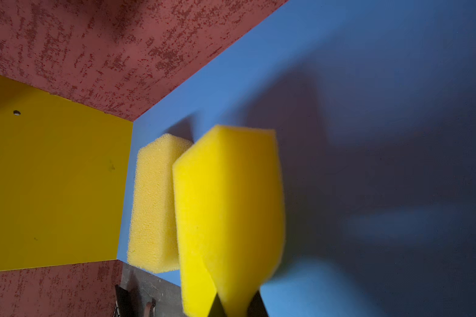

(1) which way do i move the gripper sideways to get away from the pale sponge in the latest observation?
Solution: Right.
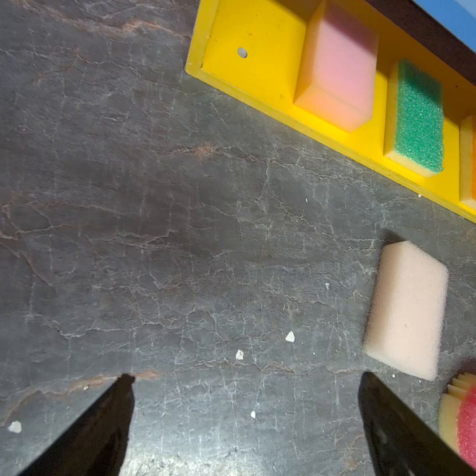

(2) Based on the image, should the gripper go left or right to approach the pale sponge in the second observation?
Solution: Right.
